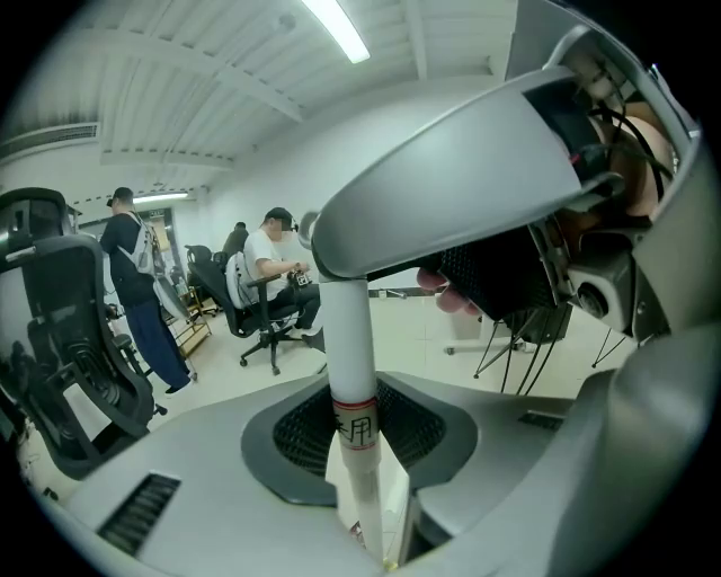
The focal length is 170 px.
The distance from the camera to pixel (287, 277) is 131.4cm.
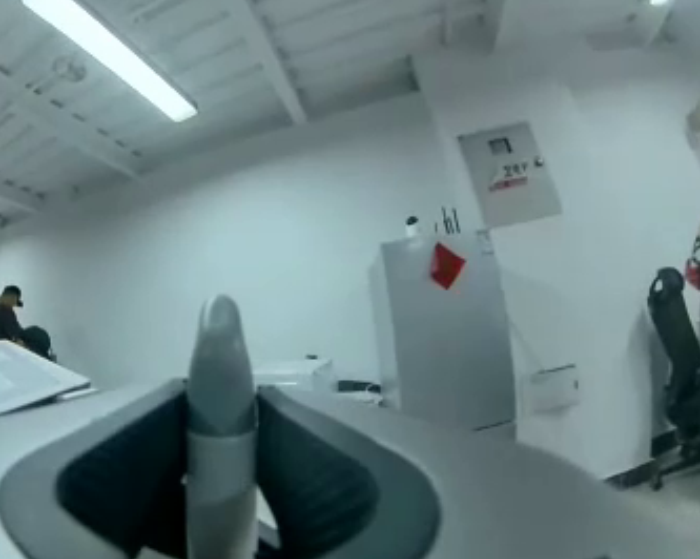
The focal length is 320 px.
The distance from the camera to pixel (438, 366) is 145.3cm.
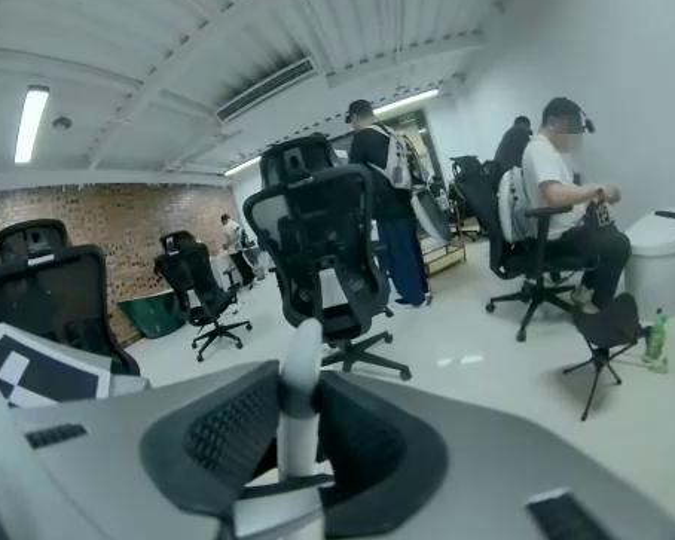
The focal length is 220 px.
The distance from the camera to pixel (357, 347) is 135.7cm.
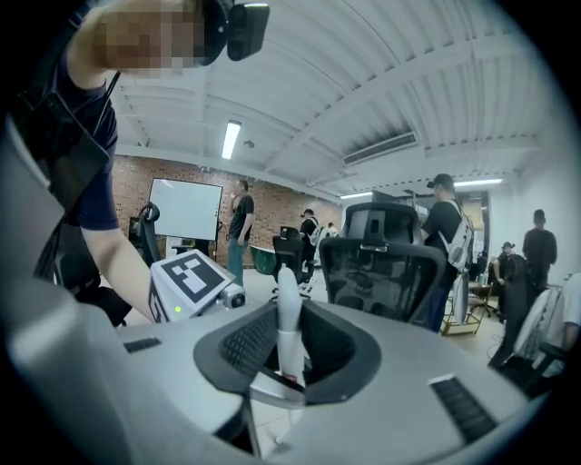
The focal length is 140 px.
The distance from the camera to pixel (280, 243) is 189.1cm.
